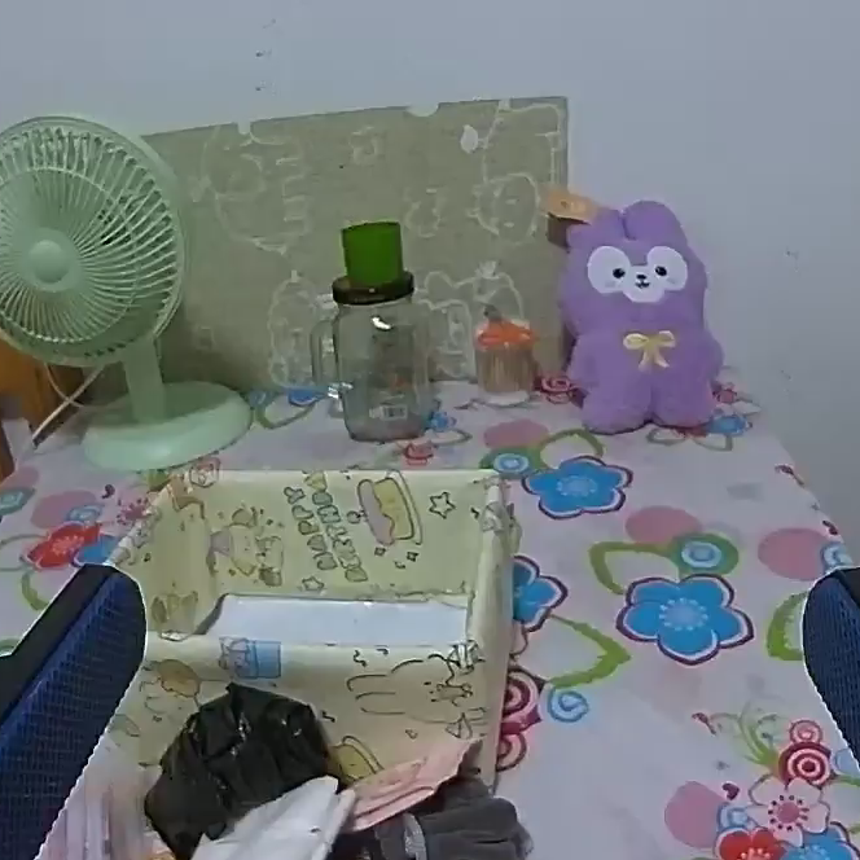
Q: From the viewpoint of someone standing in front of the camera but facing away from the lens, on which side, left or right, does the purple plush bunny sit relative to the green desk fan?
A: Right.
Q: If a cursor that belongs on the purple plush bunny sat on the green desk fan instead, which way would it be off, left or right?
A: Left.
